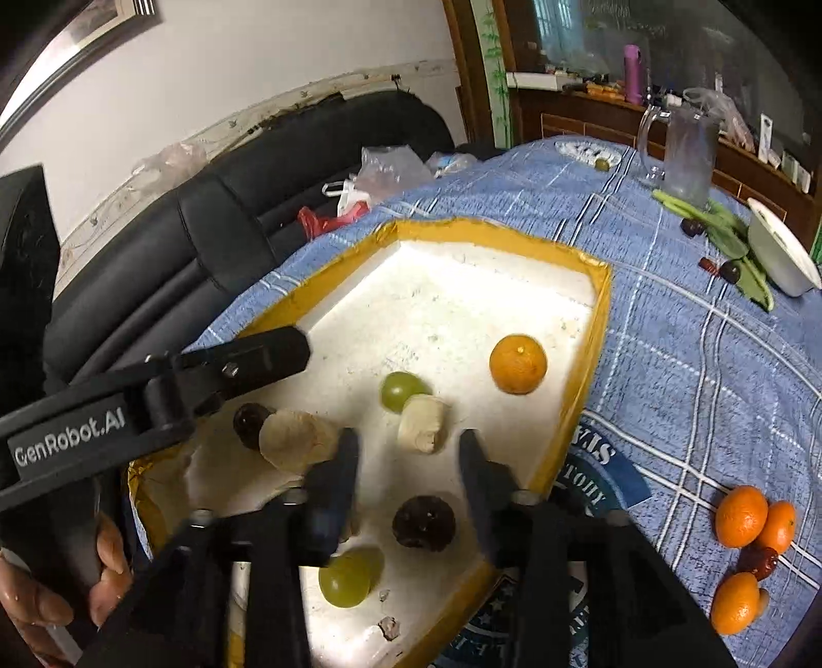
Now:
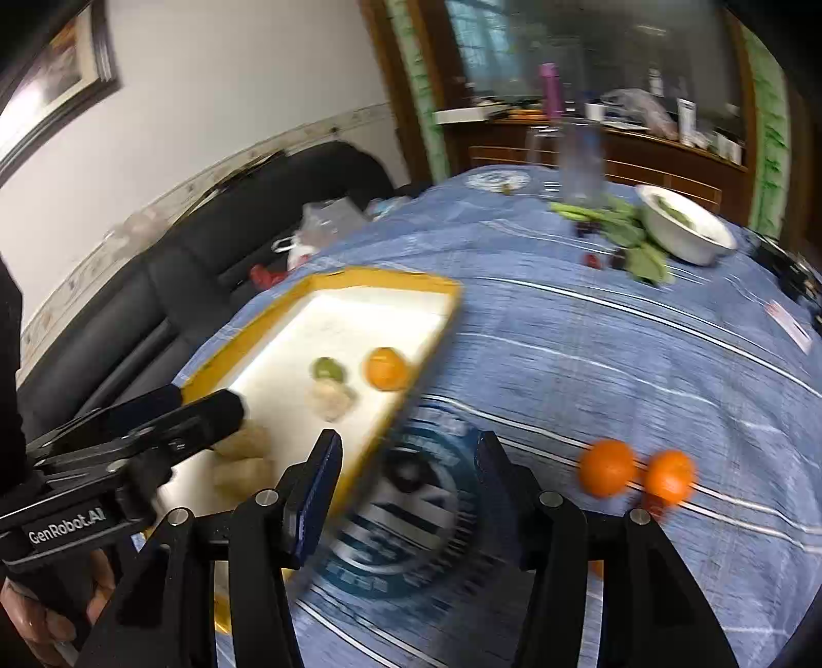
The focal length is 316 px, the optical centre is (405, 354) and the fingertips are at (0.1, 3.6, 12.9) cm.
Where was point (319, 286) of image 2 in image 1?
[406, 236]
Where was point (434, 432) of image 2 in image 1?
[577, 458]
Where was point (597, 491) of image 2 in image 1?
[731, 541]
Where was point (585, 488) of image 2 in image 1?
[720, 537]
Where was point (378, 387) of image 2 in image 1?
[509, 387]
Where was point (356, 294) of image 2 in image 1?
[457, 253]
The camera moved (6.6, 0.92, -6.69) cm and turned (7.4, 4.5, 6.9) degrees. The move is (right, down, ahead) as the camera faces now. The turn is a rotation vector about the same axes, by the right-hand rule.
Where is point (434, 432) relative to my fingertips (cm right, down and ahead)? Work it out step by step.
In image 1: (577, 458)
Lens distortion: too large to triangulate
Depth ≈ 20.6 cm
Right of the camera = (x - centre x) * depth / focal length = (434 - 405) * 20.6 / 316 = 1.9 cm
Down from the camera = (y - centre y) * depth / focal length = (432 - 354) * 20.6 / 316 = 5.1 cm
From the fingertips = (right, down, depth) - fingertips = (1.9, 5.1, 20.6) - (0.1, 3.6, 12.9) = (1.8, 1.5, 7.7) cm
Is that point where the fingertips would close? no
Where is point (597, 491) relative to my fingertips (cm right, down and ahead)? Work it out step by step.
In image 1: (731, 541)
Lens distortion: too large to triangulate
Depth ≈ 13.6 cm
Right of the camera ≈ 10.4 cm
Down from the camera ≈ 7.4 cm
From the fingertips = (right, down, depth) - fingertips = (10.4, 7.4, 13.6) - (0.1, 3.6, 12.9) = (10.3, 3.8, 0.7) cm
Is that point where the fingertips would close? no
